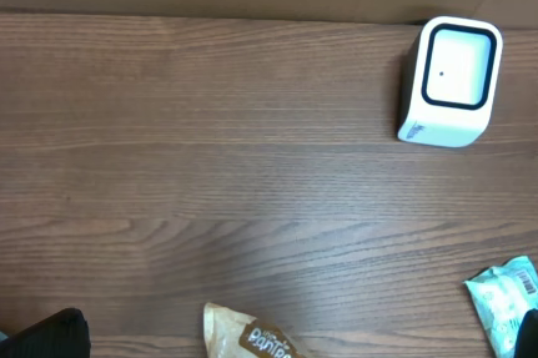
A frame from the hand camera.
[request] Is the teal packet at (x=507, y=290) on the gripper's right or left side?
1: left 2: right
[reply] 2
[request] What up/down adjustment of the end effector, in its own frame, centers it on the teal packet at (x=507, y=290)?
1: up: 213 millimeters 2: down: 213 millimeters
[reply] 2
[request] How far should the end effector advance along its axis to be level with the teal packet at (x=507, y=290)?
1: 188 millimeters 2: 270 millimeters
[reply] 2
